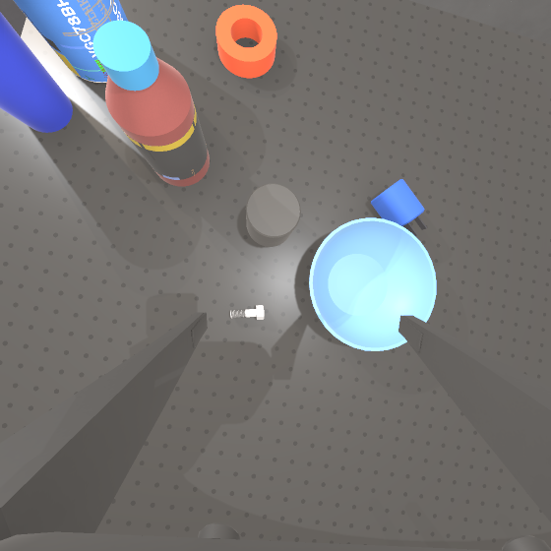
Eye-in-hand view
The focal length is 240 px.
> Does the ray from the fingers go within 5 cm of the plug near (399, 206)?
no
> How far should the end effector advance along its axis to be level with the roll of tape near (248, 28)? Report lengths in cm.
It's 19.9 cm.
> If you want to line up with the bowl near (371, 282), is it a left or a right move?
From what I can see, right.
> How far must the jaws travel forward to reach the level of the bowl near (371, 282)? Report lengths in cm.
13.7 cm in the pointing direction.
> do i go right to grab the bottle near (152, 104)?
no
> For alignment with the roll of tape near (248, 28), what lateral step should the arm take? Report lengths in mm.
Probably 48 mm to the left.
